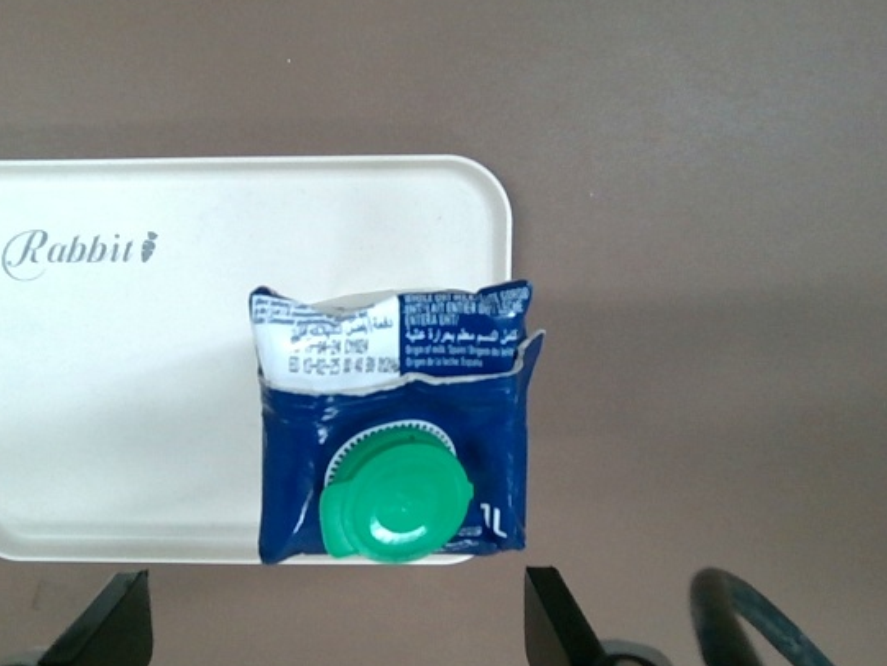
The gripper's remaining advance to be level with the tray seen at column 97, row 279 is 0.188 meters.
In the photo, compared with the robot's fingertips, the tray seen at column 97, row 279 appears higher.
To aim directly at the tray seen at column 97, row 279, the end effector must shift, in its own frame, up.
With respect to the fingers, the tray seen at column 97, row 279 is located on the left.
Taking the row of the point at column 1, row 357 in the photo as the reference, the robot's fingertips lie below it.
